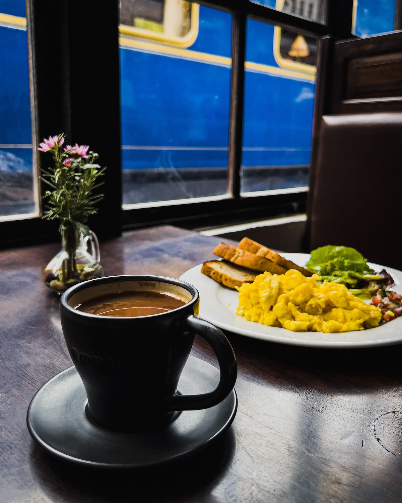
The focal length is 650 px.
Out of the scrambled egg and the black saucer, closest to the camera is the black saucer.
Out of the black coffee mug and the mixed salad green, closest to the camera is the black coffee mug.
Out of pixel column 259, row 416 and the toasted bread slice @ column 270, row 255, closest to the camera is pixel column 259, row 416.
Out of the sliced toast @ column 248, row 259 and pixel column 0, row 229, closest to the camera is the sliced toast @ column 248, row 259.
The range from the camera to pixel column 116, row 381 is 449 mm.
